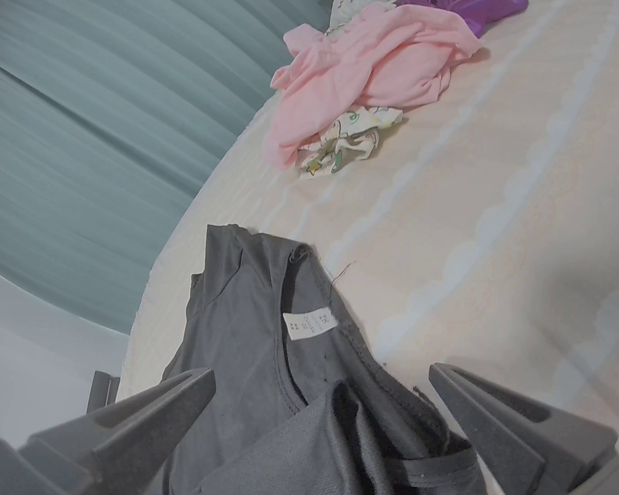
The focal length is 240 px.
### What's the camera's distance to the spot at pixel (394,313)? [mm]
Around 129 millimetres

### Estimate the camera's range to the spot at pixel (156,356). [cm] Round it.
Around 45 centimetres

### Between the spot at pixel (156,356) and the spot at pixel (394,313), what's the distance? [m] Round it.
Around 0.56 metres

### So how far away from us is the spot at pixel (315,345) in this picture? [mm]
Around 150 millimetres

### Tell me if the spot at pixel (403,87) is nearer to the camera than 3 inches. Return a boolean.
False

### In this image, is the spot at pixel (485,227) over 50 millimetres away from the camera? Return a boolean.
True

